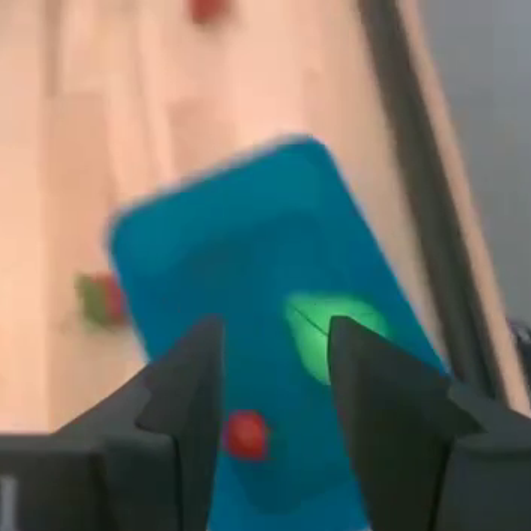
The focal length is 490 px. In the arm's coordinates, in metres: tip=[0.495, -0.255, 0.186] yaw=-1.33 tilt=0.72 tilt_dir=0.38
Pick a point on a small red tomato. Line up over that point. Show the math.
Small red tomato: at (247, 429)
Going straight down, the gripper lands at: (284, 410)
Error right in the image ≈ -0.021 m
Error up in the image ≈ -0.010 m
Image right, in the arm's axes = (cos(yaw), sin(yaw)) = (cos(-1.33), sin(-1.33)) = (0.238, -0.971)
Image up, in the arm's axes = (-sin(yaw), cos(yaw)) = (0.971, 0.238)
Move = error right * image right + error up * image up = -0.021 * (0.238, -0.971) + (-0.010) * (0.971, 0.238) = (-0.015, 0.018) m
New position = tip + move = (0.495, -0.255) + (-0.015, 0.018) = (0.480, -0.237) m
Length of the move = sqrt((-0.015)^2 + 0.018^2) = 0.023 m
Lined up already (within 0.02 m)? 0.023 >= 0.02, so no
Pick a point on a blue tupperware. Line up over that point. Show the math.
Blue tupperware: at (253, 238)
Going straight down, the gripper lands at: (284, 410)
Error right in the image ≈ -0.015 m
Error up in the image ≈ 0.105 m
Image right, in the arm's axes = (cos(yaw), sin(yaw)) = (cos(-1.33), sin(-1.33)) = (0.238, -0.971)
Image up, in the arm's axes = (-sin(yaw), cos(yaw)) = (0.971, 0.238)
Move = error right * image right + error up * image up = -0.015 * (0.238, -0.971) + 0.105 * (0.971, 0.238) = (0.098, 0.040) m
New position = tip + move = (0.495, -0.255) + (0.098, 0.040) = (0.593, -0.215) m
Length of the move = sqrt(0.098^2 + 0.040^2) = 0.106 m
Lined up already (within 0.02 m)? 0.106 >= 0.02, so no
